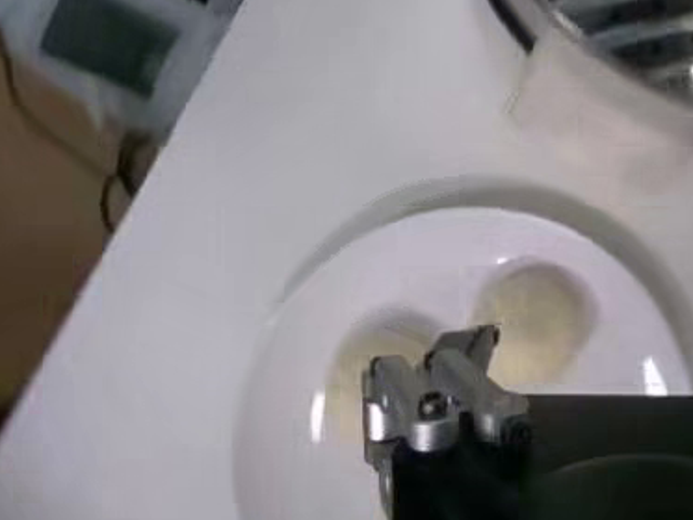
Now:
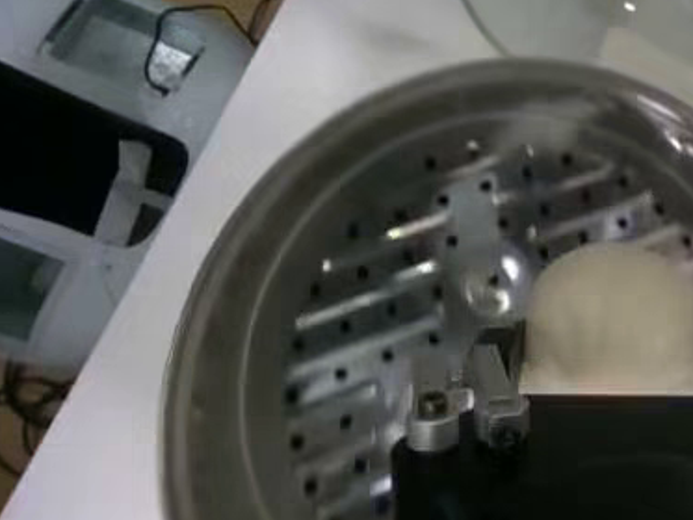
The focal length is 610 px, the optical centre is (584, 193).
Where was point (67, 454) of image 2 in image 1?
[253, 34]
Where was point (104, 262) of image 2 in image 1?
[216, 31]
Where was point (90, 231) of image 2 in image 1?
out of view
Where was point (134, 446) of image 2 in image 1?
[310, 35]
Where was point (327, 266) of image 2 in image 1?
out of view
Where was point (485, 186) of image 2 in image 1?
out of view
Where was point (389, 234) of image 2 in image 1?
out of view
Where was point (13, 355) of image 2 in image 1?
[136, 116]
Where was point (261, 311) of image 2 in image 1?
out of view
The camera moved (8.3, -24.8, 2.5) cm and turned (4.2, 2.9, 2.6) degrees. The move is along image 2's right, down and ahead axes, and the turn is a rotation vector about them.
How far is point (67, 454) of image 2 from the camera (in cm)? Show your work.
In image 1: (253, 34)
Lens distortion: small
Corrected for the turn = (253, 34) rotated by (-4.2, -2.9, -2.6) degrees = (211, 93)
Shift in y = 93 - 454 = -361 px
Pixels from centre = 93 - 193 = -100 px
Depth = (focal length × move down - pixels from centre × move ahead) / shift = (610 × (-24.8) - (-100) × 2.5) / (-361) = (-15128 - (-250)) / (-361) = -14878 / (-361) = 41.2 cm
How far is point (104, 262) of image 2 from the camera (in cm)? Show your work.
In image 1: (216, 31)
Lens distortion: small
Corrected for the turn = (216, 31) rotated by (-4.2, -2.9, -2.6) degrees = (173, 91)
Shift in y = 91 - 262 = -171 px
Pixels from centre = 91 - 193 = -102 px
Depth = (focal length × move down - pixels from centre × move ahead) / shift = (610 × (-24.8) - (-102) × 2.5) / (-171) = (-15128 - (-255)) / (-171) = -14873 / (-171) = 87.0 cm
